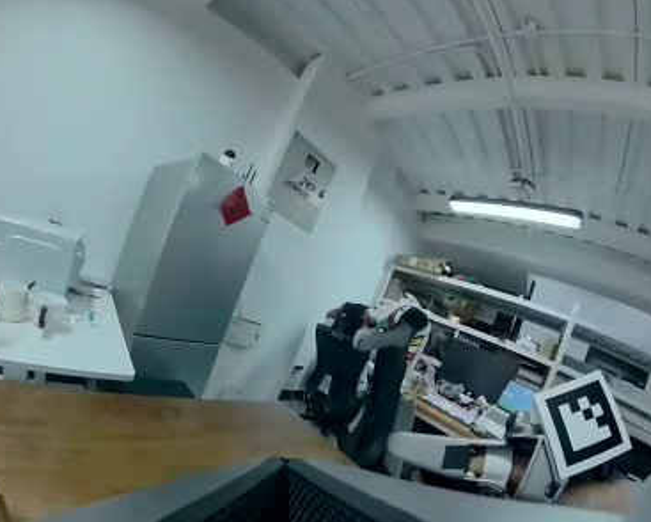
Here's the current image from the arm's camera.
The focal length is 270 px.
- Please report the distance between the lens and pixel [233, 247]. Answer in meters.
- approx. 1.30 metres
- I'd like the distance from the camera to pixel [369, 267]. Answer in meters.
- approx. 3.04 metres
- Compared with pixel [362, 197], is pixel [277, 249] farther from the camera?
- no
- Pixel [373, 253] and pixel [298, 247]: which is further from the camera?
- pixel [373, 253]
- What is the Euclidean distance between pixel [369, 267] and pixel [300, 343]? Answer in meters.
- approx. 1.22 metres
- What distance is pixel [300, 343] from the camera at? Answer in meters.
- approx. 2.29 metres
